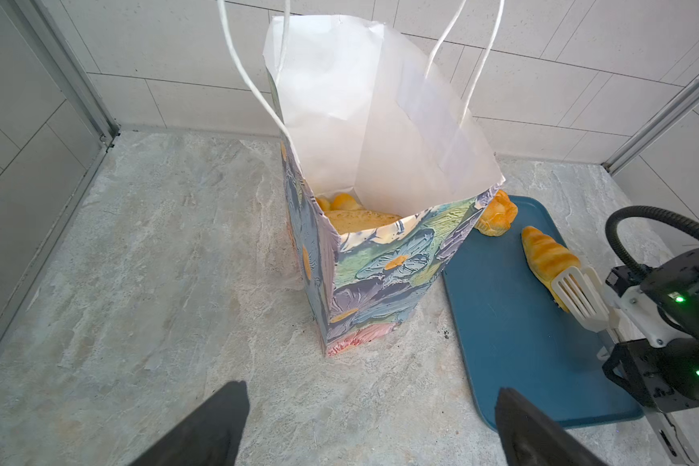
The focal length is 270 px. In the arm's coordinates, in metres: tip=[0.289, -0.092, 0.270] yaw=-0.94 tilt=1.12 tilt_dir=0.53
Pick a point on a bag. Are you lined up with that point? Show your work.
Bag: at (371, 111)
Spot straight below the gripper: (325, 437)
Error right in the picture ≈ 0.016 m
Error up in the picture ≈ 0.302 m
Picture right, in the arm's axes = (cos(yaw), sin(yaw)) = (cos(-0.94), sin(-0.94)) = (0.590, -0.808)
Picture up, in the arm's axes = (-sin(yaw), cos(yaw)) = (0.808, 0.590)
Move = error right · picture right + error up · picture up = 0.016 · (0.590, -0.808) + 0.302 · (0.808, 0.590) = (0.253, 0.165) m
New position = tip + move = (0.289, -0.092) + (0.253, 0.165) = (0.542, 0.073) m
Length of the move = √(0.253² + 0.165²) = 0.302 m
Lined up (within 0.02 m)? 0.302 ≥ 0.02, so no
